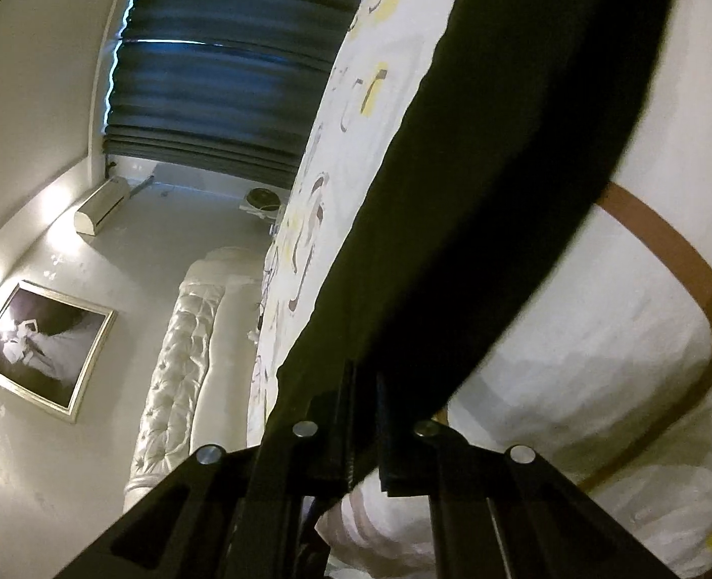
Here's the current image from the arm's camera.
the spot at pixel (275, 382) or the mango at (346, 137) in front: no mango in this image
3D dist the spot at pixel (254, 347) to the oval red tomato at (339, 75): no oval red tomato in this image
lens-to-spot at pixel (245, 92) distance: 2.46 m
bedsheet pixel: (619, 343)
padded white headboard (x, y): (184, 358)
